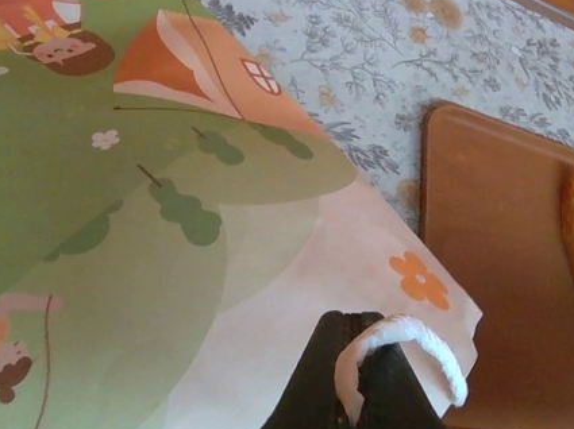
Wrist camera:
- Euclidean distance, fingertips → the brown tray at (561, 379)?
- 406 mm
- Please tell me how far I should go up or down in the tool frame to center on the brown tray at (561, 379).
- down by 282 mm
